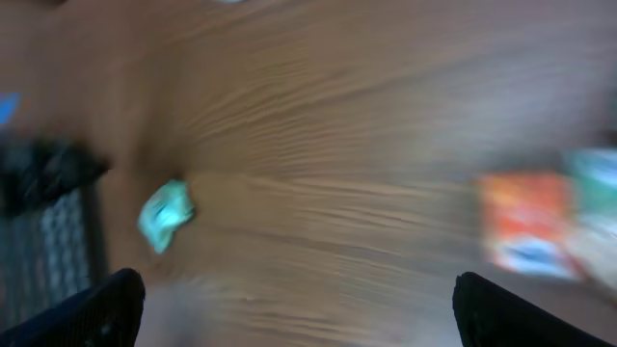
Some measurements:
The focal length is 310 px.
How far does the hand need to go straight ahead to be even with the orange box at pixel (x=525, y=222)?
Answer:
It's 12.8 centimetres.
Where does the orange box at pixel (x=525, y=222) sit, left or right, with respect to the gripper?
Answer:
Right, no doubt.
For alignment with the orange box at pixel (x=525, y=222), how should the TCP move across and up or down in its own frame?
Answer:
Go 16.6 centimetres to the right and 6.1 centimetres down.
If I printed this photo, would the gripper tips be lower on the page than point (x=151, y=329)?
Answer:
No.
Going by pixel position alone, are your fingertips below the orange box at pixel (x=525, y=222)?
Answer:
Yes.
